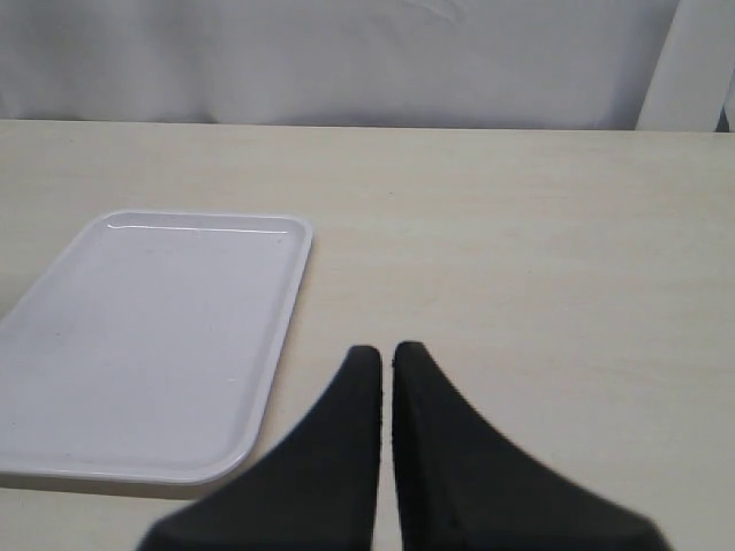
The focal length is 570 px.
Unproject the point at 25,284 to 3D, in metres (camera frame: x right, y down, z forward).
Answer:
(-0.260, 0.006, 0.436)

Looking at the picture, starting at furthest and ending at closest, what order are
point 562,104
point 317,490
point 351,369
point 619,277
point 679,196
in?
point 562,104 → point 679,196 → point 619,277 → point 351,369 → point 317,490

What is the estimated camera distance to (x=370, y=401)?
0.299 ft

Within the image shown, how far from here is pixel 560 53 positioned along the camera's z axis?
0.591 m

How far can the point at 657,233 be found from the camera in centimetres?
48.1

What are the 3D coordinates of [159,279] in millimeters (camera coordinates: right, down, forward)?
(-160, 3, 438)

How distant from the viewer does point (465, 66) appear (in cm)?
60.7

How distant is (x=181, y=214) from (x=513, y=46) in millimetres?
378

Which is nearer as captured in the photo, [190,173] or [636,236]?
[636,236]

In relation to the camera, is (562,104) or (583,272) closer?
(583,272)

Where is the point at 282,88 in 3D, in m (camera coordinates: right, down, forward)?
(-0.096, -0.213, 0.640)

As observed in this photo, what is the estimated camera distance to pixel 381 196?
0.535m

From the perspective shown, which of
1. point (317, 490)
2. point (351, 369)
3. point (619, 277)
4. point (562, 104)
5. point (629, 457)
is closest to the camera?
point (317, 490)

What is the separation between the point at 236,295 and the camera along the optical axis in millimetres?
422

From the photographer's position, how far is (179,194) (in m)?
0.542

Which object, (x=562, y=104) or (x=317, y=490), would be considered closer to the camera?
(x=317, y=490)

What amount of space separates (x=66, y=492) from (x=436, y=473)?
0.301 meters

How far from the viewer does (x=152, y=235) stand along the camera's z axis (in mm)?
486

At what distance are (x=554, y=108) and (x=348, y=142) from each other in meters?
0.233

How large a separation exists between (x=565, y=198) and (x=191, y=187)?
357 mm

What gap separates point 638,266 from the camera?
0.445 meters

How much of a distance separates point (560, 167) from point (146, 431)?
450mm
